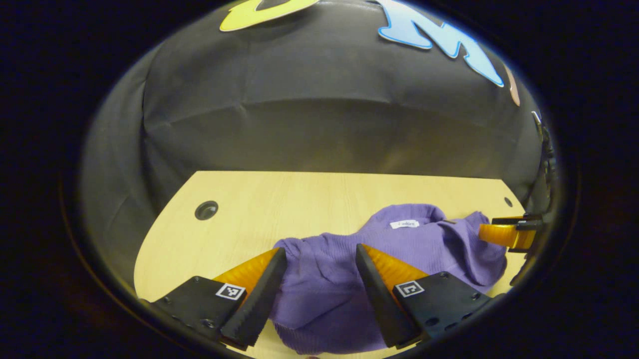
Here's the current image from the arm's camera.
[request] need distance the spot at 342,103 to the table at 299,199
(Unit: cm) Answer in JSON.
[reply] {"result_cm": 22}
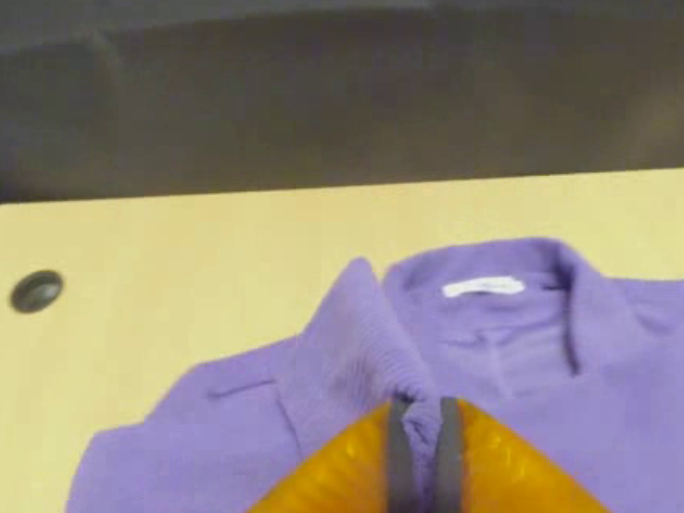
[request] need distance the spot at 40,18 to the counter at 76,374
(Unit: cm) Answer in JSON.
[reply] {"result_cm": 37}
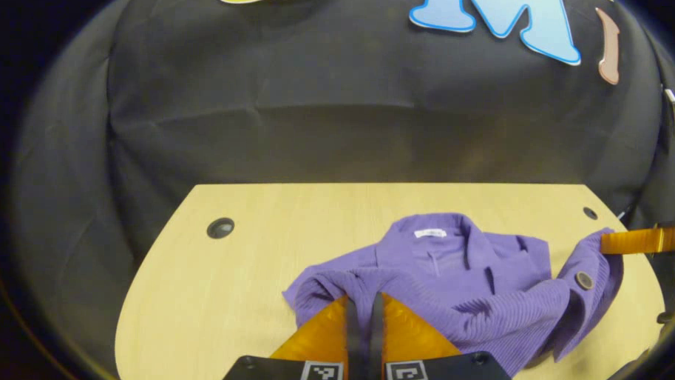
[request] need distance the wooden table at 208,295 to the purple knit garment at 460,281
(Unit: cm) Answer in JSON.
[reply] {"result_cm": 36}
